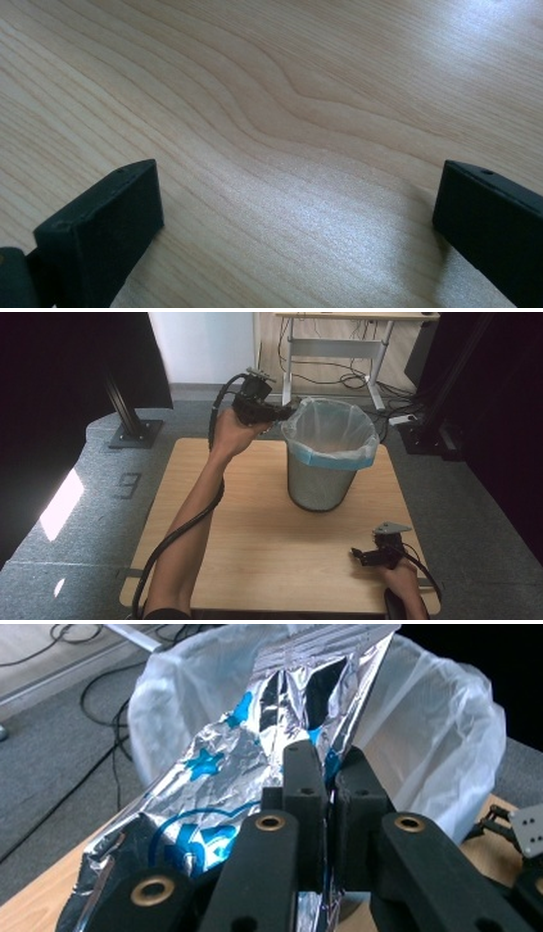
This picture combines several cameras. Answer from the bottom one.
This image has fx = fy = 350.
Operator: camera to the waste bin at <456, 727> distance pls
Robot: Roughly 0.8 ft
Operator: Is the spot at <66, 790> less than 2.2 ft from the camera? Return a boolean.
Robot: False
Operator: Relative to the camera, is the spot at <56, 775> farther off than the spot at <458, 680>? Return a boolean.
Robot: True
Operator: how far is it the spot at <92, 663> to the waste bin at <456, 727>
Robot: Roughly 5.9 ft
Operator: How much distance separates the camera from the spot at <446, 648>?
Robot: Roughly 3.7 ft
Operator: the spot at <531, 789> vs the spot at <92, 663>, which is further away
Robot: The spot at <92, 663>
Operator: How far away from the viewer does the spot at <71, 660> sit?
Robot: Roughly 5.5 ft
